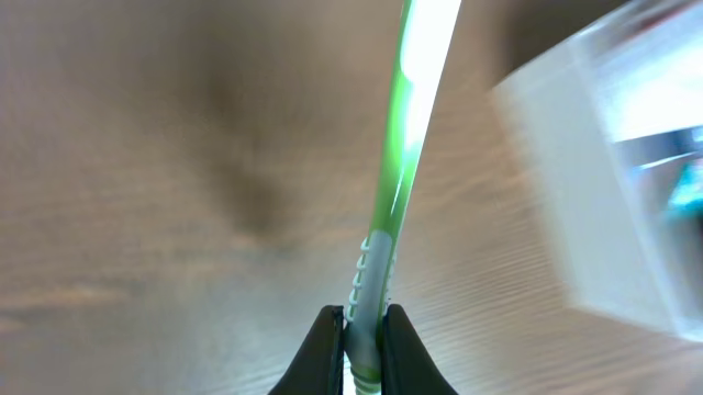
**The surface at (256, 121) is how far from the camera?**
~24.1 centimeters

**the depth at the surface at (555, 134)?**
~24.7 centimeters

**From where the camera stands, is the surface at (312, 377) or the surface at (149, 83) closer?**
the surface at (312, 377)

**Tell me the distance between the camera and the surface at (319, 148).**
~24.8 centimeters

**I want to know how far the surface at (101, 323) is from the camera.**
~21.6 centimeters

**The surface at (319, 148) from the surface at (256, 121), distance?**
~4.6 centimeters

**What's the camera depth reading for the surface at (524, 245)?**
~27.6 centimeters

